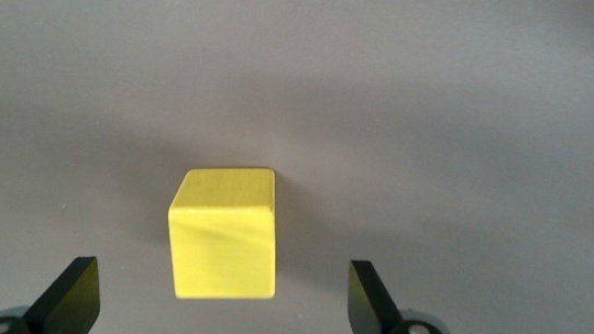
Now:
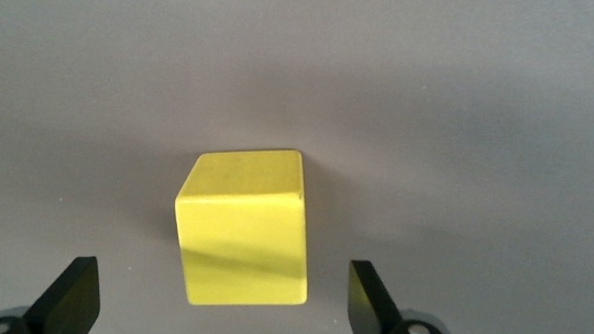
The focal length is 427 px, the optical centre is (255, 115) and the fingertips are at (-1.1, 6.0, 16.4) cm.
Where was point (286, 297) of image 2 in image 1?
[258, 292]
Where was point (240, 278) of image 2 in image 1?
[220, 276]
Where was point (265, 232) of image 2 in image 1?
[242, 238]
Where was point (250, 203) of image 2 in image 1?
[230, 214]
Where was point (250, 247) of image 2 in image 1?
[229, 250]
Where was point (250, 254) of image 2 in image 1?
[229, 256]
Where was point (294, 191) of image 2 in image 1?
[266, 205]
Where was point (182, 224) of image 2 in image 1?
[173, 231]
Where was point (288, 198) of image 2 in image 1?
[261, 210]
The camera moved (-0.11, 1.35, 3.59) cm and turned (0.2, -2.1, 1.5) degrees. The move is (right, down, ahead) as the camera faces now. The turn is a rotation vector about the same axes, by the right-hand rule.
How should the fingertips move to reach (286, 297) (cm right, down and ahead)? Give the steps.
In image 1: (258, 292)
Lens distortion: small
Corrected for the turn = (258, 292) rotated by (-0.2, 2.1, -1.5) degrees = (278, 294)
Parallax in x = 278 - 286 = -8 px, too small to triangulate
Estimated depth: about 16.7 cm
Right of the camera = (x - centre x) * depth / focal length = (286 - 255) * 16.7 / 427 = 1.2 cm
Down from the camera = (y - centre y) * depth / focal length = (297 - 115) * 16.7 / 427 = 7.1 cm
From the fingertips = (right, down, depth) - fingertips = (1.2, 7.1, 16.7) - (-1.1, 6.0, 16.4) = (2.3, 1.1, 0.3) cm
Would closing now pinch that exact spot? maybe
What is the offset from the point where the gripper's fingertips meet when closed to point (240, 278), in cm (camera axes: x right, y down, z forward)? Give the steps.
In image 1: (220, 276)
Lens distortion: small
Corrected for the turn = (220, 276) rotated by (-0.2, 2.1, -1.5) degrees = (240, 278)
Parallax in x = 240 - 240 = 0 px, too small to triangulate
Estimated depth: about 16.6 cm
Right of the camera = (x - centre x) * depth / focal length = (240 - 255) * 16.6 / 427 = -0.6 cm
Down from the camera = (y - centre y) * depth / focal length = (278 - 115) * 16.6 / 427 = 6.3 cm
From the fingertips = (right, down, depth) - fingertips = (-0.6, 6.3, 16.6) - (-1.1, 6.0, 16.4) = (0.5, 0.3, 0.2) cm
Would closing now pinch that exact spot? yes
